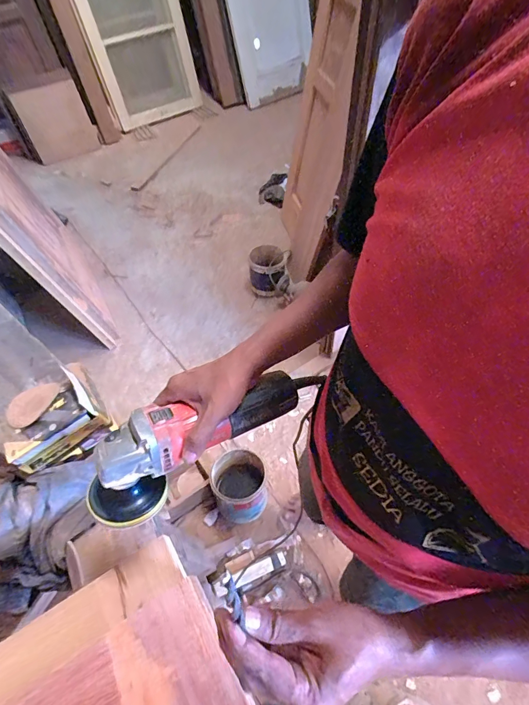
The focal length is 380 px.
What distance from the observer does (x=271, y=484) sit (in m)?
1.422

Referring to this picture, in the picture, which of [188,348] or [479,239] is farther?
[188,348]

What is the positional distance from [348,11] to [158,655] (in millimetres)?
2108

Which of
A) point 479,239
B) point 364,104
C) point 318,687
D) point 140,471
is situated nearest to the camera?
point 479,239

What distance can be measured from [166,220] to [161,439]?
240.7cm

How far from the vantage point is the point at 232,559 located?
1259 millimetres

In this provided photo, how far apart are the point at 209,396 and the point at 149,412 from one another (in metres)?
0.068

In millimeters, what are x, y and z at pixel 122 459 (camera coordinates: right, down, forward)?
(-145, 110, 385)

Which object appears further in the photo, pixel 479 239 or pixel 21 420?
pixel 21 420

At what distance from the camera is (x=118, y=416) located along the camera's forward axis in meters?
1.712

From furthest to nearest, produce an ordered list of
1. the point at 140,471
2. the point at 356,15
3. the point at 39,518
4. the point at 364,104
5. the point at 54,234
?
the point at 54,234 → the point at 356,15 → the point at 364,104 → the point at 39,518 → the point at 140,471

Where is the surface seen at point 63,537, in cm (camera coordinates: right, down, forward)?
(-31.8, 29.4, 59.5)

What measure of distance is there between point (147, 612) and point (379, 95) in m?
1.041

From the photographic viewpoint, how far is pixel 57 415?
600 millimetres

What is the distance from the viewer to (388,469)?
11.26 inches

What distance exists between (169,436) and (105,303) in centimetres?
187.2

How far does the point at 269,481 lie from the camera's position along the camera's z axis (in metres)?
1.434

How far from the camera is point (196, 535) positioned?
1322 millimetres

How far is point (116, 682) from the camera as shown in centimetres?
41.0

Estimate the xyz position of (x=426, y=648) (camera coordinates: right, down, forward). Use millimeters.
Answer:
(125, 229, 290)

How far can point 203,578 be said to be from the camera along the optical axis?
3.783 ft

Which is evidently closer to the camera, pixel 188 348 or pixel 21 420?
pixel 21 420

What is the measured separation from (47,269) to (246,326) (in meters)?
0.921
